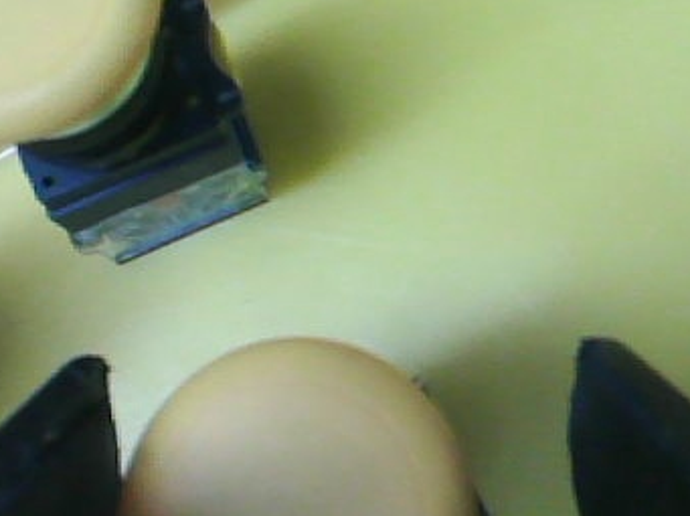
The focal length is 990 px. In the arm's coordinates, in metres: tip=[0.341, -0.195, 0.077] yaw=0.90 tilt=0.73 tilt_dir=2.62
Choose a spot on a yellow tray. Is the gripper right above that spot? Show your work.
Yellow tray: pixel (599, 3)
Spot straight below the gripper: (360, 426)
Offset right in the picture ≈ 0.041 m
Offset up in the picture ≈ 0.088 m
Picture right, in the arm's axes = (cos(yaw), sin(yaw)) = (cos(0.90), sin(0.90)) = (0.622, 0.783)
Picture up, in the arm's axes = (-sin(yaw), cos(yaw)) = (-0.783, 0.622)
Move = offset right · picture right + offset up · picture up = 0.041 · (0.622, 0.783) + 0.088 · (-0.783, 0.622) = (-0.043, 0.087) m
Target = tip + move = (0.341, -0.195) + (-0.043, 0.087) = (0.298, -0.108) m
Distance to move = √((-0.043)² + 0.087²) = 0.097 m
Lined up (within 0.02 m)? 0.097 ≥ 0.02, so no
